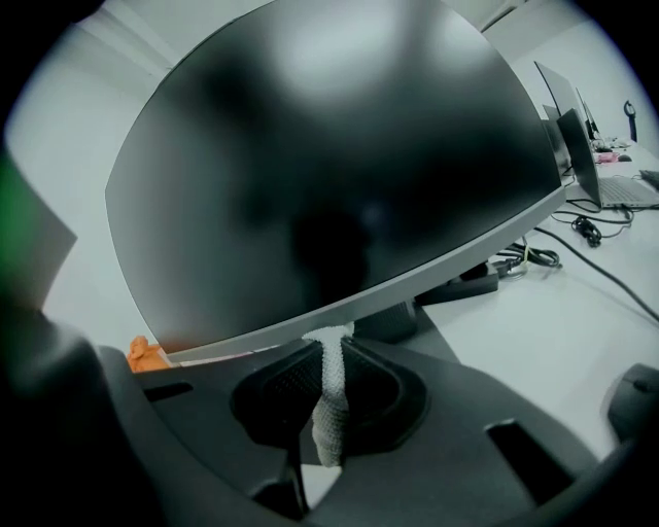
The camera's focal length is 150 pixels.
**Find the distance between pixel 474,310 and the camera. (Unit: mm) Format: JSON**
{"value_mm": 162}

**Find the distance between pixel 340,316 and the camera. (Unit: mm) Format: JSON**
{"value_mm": 106}

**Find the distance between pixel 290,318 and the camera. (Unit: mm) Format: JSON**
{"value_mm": 101}

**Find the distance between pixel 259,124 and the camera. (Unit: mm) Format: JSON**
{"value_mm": 69}

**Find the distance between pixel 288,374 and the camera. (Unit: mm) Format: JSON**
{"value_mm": 74}

